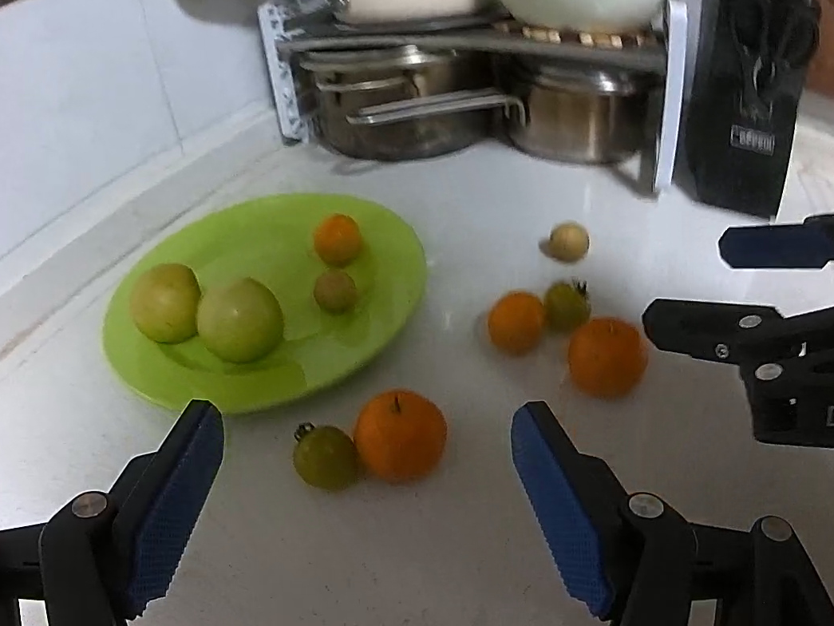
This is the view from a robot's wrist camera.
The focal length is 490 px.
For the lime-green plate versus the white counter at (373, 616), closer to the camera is the white counter.
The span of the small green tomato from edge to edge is 3.0cm.
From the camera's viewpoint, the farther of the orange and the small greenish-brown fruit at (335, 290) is the small greenish-brown fruit.
